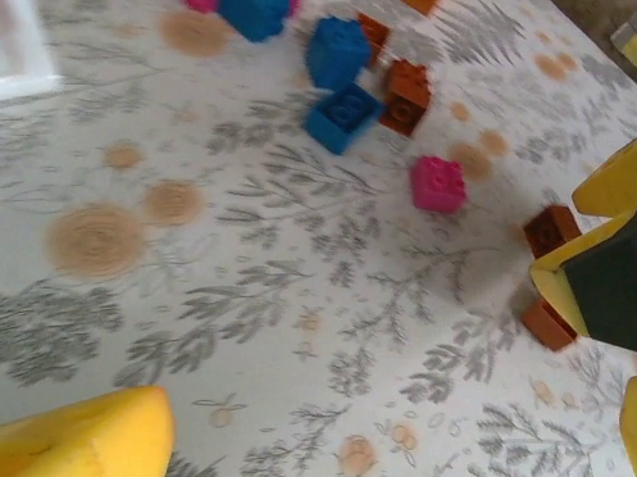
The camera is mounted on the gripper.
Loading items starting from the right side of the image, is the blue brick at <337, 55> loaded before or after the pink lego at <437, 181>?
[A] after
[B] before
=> A
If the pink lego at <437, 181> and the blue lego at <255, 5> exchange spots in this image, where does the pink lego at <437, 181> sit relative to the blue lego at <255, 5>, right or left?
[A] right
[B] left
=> B
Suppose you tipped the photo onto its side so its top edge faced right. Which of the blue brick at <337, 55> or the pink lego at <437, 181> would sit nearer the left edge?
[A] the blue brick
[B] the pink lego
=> B
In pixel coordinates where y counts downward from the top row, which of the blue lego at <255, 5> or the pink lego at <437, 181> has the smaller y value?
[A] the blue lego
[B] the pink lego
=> A
